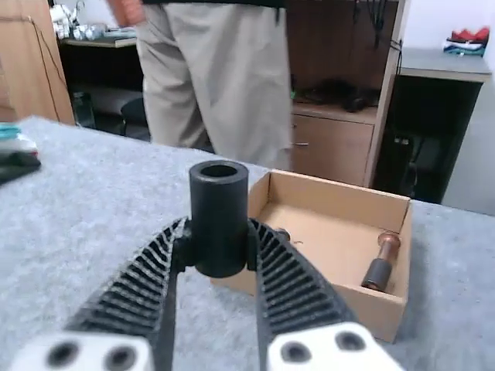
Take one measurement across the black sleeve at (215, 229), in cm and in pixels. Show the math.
Real size: about 4.1 cm
Edges: (215, 160), (215, 277)
Size in pixels = 277 - 160 = 117 px
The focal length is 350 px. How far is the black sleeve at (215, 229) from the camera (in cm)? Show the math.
Distance from the camera = focal length * real size / size in pixels = 350 * 4.1 / 117 = 12.3 cm
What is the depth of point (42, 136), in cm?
66.8
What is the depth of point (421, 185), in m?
1.493
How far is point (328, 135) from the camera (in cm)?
124.1
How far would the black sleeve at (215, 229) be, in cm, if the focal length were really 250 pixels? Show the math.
Distance from the camera = focal length * real size / size in pixels = 250 * 4.1 / 117 = 8.8 cm
